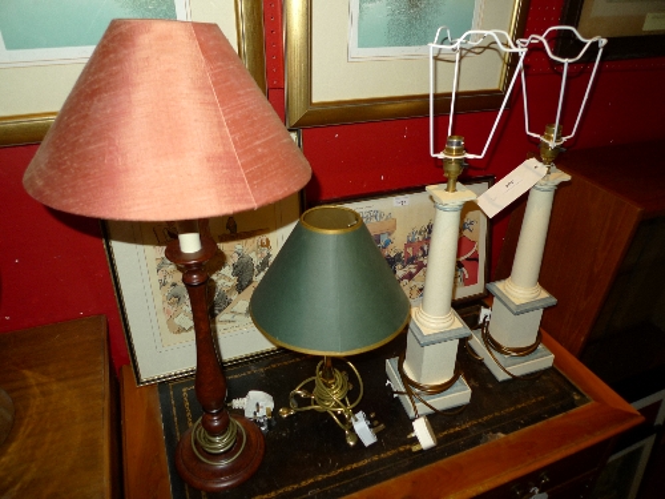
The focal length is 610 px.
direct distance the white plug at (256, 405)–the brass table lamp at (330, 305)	28.8 centimetres
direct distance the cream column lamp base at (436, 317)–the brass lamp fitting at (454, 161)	25.1 centimetres
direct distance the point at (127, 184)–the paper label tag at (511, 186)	58.8 centimetres
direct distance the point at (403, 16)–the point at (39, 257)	65.0 centimetres
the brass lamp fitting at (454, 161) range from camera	84.4 centimetres
